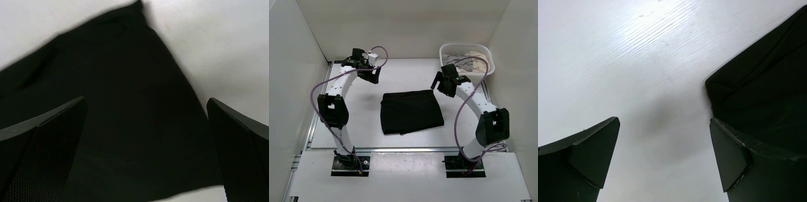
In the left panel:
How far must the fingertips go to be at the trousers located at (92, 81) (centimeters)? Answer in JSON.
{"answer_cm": 15}
